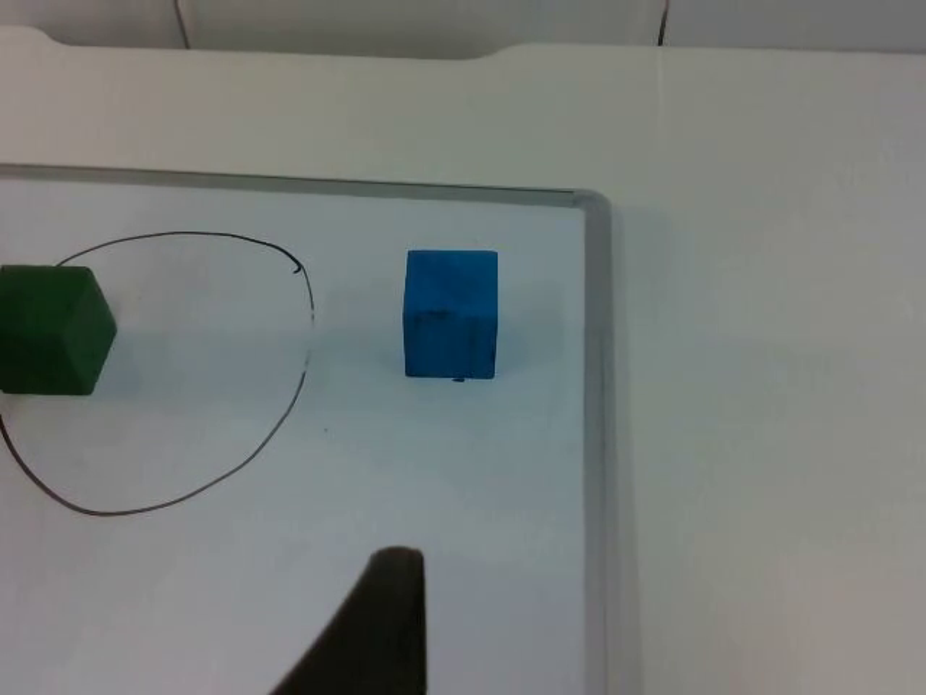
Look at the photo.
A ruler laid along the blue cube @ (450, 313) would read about 2.7 inches.
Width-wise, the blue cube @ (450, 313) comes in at 1.9 inches.
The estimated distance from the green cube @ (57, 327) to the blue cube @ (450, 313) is 7.7 inches.
